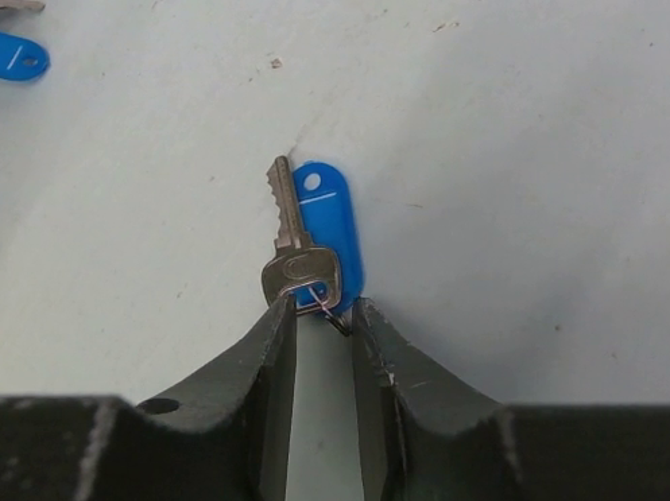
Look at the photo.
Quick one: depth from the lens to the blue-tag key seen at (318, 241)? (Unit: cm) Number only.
16.3
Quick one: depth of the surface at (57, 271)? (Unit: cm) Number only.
19.0
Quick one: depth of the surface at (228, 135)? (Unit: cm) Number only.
18.6
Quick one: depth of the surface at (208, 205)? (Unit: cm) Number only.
18.0
